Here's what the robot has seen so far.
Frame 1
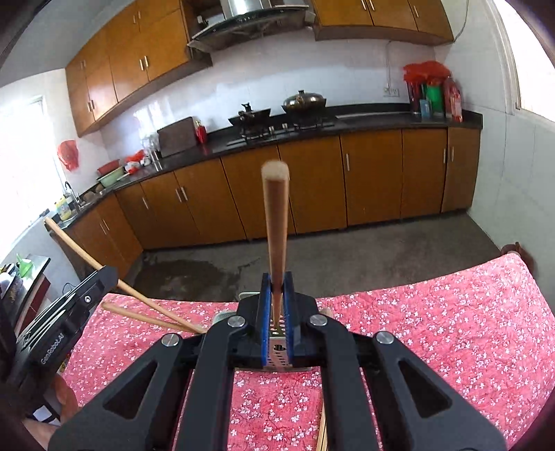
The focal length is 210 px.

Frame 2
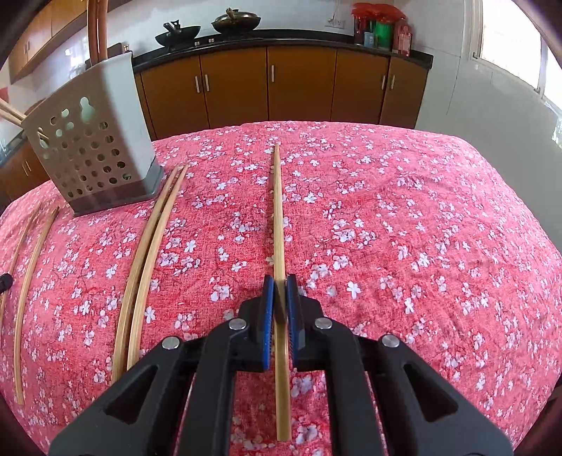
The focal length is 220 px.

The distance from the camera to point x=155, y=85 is 0.9 metres.
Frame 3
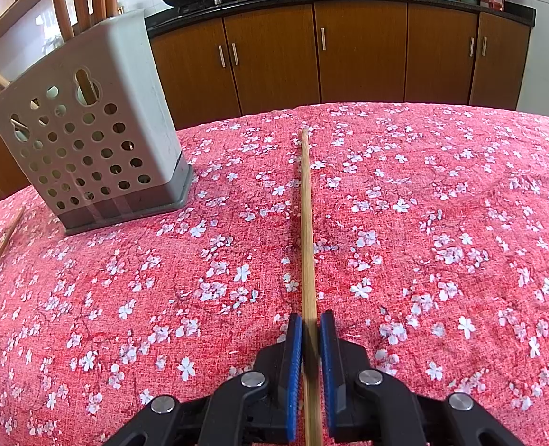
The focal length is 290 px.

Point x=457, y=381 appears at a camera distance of 0.1 metres.
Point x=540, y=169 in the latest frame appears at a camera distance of 0.2 metres.
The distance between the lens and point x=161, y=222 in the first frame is 1.7 metres.
